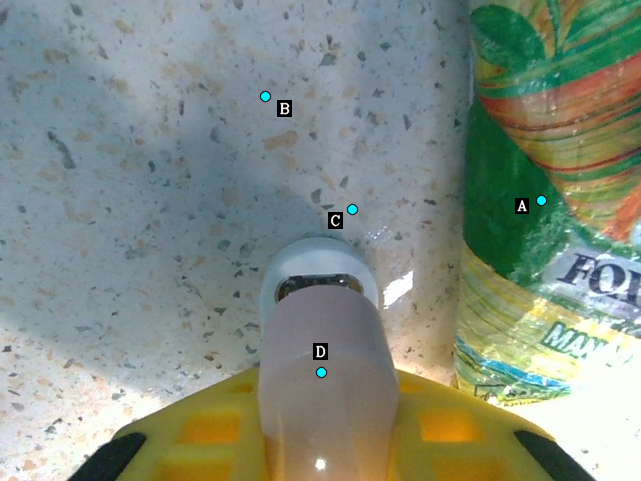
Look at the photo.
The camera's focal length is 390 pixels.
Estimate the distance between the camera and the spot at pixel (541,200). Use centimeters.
7.4 centimetres

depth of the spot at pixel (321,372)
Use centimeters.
5.9 centimetres

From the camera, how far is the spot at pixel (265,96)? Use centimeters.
8.3 centimetres

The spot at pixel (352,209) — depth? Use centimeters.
9.3 centimetres

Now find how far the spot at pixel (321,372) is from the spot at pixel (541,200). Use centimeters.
5.2 centimetres

